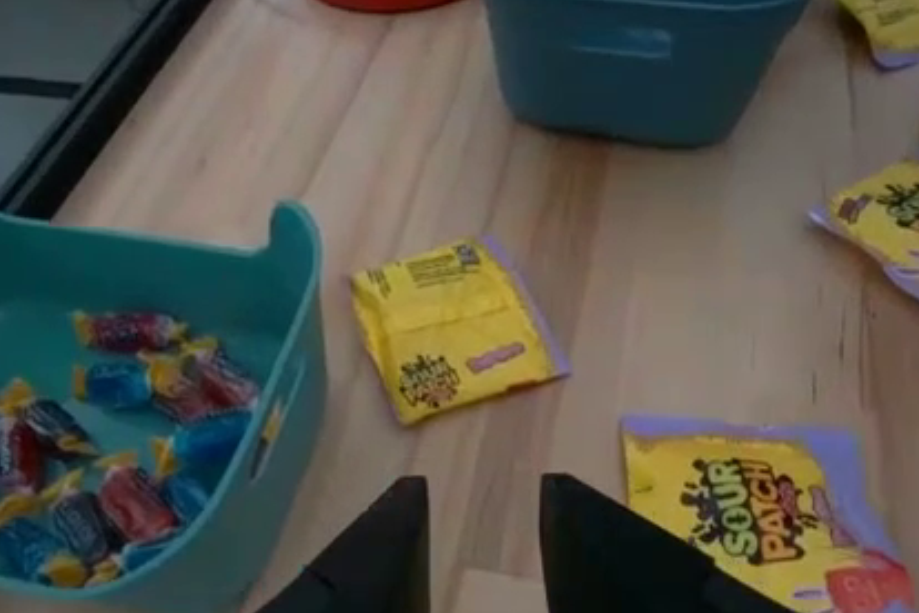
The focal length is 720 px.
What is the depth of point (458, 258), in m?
0.314
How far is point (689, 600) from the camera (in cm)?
6.6
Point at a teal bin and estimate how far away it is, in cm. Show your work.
Location: (633, 56)
Endpoints: (498, 62), (769, 62)
Span in pixels = 769 − 498 = 271 px
True span ≈ 11.9 cm
Depth = focal length × true span ÷ span in pixels = 720 × 11.9 ÷ 271 = 31.6 cm
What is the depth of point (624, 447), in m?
0.262
